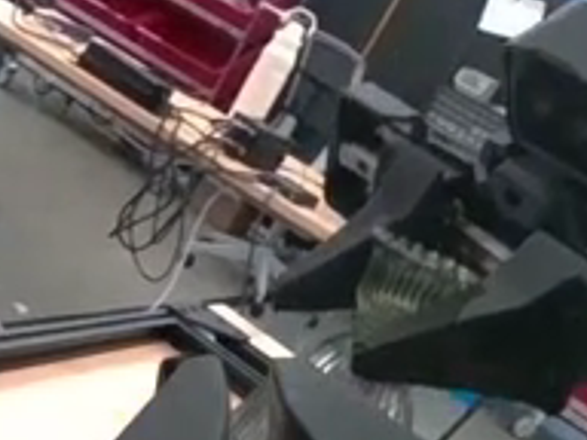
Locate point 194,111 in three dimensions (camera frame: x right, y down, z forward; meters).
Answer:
(-0.273, -0.288, 2.636)

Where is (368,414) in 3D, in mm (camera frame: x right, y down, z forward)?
(6, 18, 91)

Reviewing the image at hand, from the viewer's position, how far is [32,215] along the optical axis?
383.8cm

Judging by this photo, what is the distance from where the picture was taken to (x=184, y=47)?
161.86 inches

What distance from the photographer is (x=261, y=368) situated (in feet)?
2.828

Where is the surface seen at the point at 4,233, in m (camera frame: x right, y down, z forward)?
(-1.063, 0.050, 3.526)

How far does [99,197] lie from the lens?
4.570 metres

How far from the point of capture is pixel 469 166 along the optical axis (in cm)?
37.1

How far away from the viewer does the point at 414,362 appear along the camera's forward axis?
0.318 metres

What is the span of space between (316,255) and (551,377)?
8.8 centimetres

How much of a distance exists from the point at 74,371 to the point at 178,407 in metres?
0.619

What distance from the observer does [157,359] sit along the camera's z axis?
31.41 inches

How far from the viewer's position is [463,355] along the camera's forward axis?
0.325 metres

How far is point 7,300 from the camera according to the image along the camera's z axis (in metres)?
3.017
